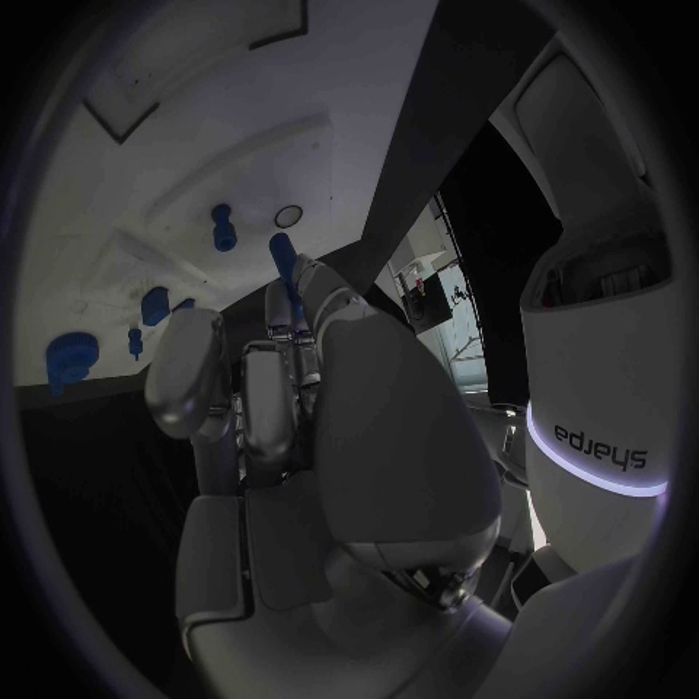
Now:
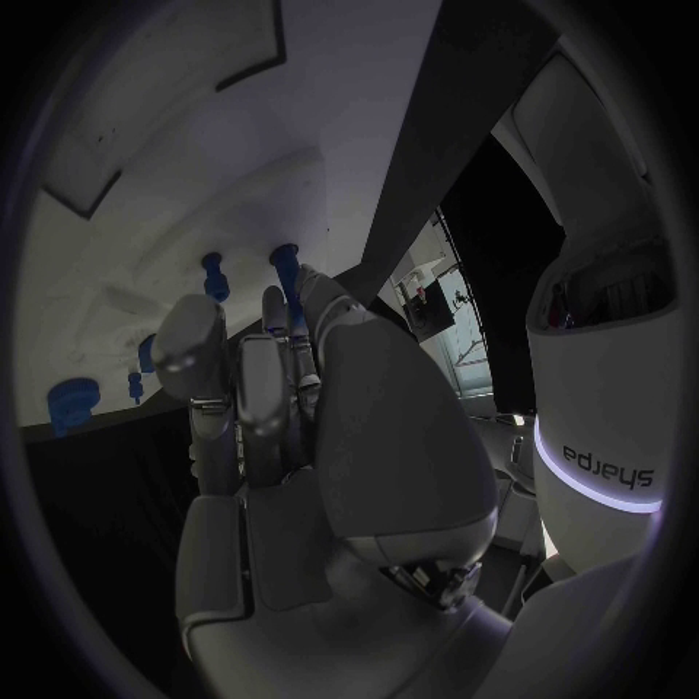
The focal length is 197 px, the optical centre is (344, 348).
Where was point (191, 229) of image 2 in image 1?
[206, 178]
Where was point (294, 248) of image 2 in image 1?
[299, 210]
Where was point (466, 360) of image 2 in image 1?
[462, 356]
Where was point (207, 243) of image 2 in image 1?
[218, 195]
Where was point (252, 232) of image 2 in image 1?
[261, 189]
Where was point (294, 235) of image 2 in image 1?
[300, 197]
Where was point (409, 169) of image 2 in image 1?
[410, 146]
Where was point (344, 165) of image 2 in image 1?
[349, 134]
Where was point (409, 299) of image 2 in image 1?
[408, 290]
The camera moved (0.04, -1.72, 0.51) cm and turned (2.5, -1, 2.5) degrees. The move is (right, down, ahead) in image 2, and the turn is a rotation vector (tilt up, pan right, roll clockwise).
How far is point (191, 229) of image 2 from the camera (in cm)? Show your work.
Same point in image 1: (206, 178)
Lens distortion: too large to triangulate
Depth ≈ 6.7 cm
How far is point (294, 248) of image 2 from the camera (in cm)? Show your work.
Same point in image 1: (299, 210)
Lens distortion: too large to triangulate
Depth ≈ 12.9 cm
